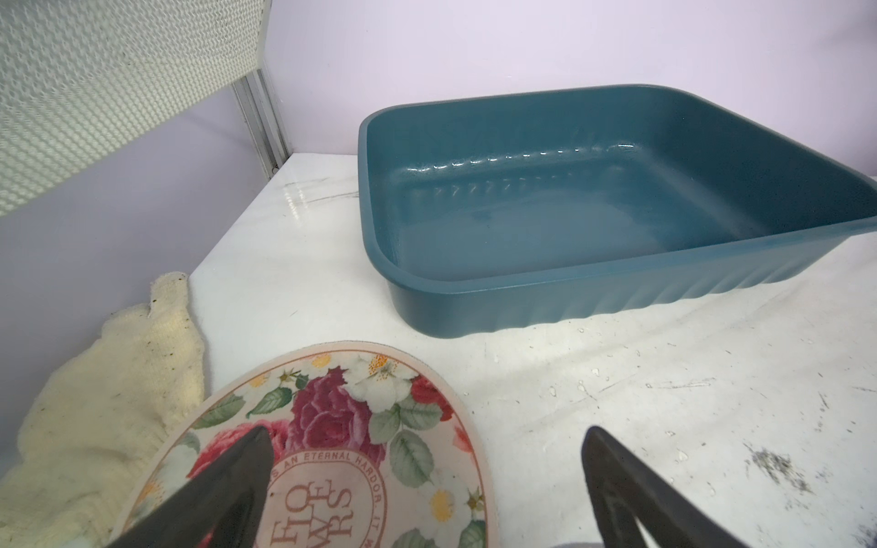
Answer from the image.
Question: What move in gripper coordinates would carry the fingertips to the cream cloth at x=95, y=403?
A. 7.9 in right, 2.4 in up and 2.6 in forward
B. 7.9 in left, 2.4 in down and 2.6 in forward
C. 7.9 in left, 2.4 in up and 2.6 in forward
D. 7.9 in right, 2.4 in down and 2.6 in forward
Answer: B.

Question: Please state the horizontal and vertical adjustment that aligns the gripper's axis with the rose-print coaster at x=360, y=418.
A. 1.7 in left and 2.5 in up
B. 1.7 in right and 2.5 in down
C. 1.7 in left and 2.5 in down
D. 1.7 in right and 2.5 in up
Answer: C.

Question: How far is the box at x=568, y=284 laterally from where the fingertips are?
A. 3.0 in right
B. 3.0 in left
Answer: A.

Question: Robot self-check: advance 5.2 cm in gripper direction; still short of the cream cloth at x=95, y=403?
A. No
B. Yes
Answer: B.

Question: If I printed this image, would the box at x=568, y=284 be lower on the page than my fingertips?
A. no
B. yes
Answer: A.

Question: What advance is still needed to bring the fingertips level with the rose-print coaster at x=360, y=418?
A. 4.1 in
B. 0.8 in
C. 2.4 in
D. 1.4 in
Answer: C.

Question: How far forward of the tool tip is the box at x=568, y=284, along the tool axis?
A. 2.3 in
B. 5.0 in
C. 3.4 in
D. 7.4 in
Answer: C.

